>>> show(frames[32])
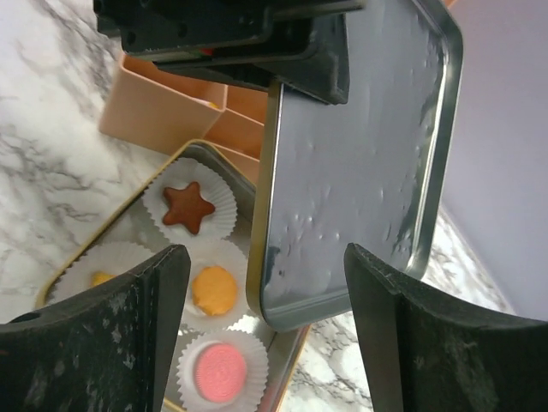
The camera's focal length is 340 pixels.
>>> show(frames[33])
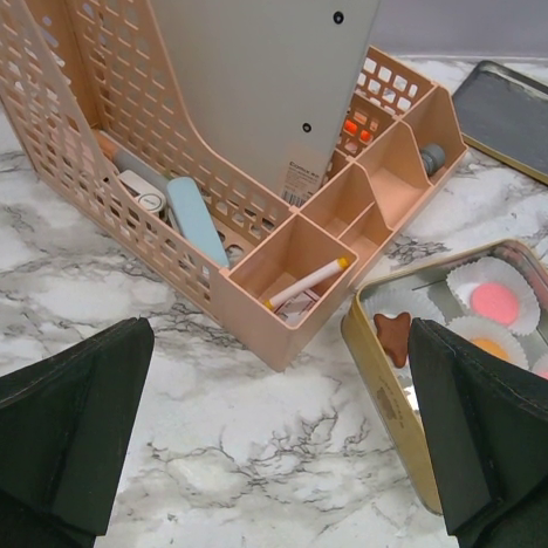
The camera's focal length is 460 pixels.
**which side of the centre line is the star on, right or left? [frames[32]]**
Left

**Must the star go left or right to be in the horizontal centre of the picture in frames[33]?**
Left

